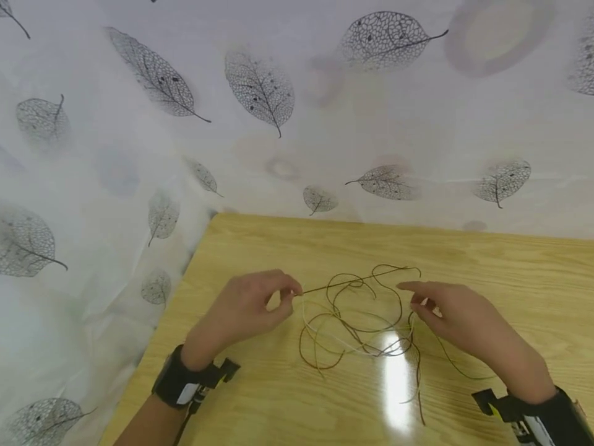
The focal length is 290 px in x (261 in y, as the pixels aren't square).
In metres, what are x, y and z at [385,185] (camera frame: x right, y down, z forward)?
(0.170, -0.081, 0.563)

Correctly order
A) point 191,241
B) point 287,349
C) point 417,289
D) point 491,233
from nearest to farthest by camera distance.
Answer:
point 417,289 → point 287,349 → point 491,233 → point 191,241

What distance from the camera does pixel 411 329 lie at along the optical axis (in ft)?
1.711

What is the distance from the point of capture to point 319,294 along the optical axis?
58.5cm

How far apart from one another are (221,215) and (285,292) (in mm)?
395

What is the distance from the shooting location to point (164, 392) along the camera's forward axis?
36.1 centimetres

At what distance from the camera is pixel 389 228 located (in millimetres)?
652

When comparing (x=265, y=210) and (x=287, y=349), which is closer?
(x=287, y=349)

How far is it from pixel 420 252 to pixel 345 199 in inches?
7.79

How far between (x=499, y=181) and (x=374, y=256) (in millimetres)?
266

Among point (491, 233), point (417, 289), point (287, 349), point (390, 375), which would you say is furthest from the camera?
point (491, 233)

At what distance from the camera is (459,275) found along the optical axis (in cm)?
56.9

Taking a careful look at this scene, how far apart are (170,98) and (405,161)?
0.403 metres

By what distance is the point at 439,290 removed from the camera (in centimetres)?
38.8

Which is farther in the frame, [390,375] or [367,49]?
[390,375]

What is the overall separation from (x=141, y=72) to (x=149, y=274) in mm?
377

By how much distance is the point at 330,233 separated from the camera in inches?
26.75

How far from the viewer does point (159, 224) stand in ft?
1.944

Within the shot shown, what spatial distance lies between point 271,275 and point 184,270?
35.5 cm

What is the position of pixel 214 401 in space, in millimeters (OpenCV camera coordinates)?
(-141, 338, 501)

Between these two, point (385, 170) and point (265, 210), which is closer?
point (385, 170)

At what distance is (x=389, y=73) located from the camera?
0.374m

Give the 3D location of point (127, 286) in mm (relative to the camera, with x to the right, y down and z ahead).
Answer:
(-291, 121, 504)
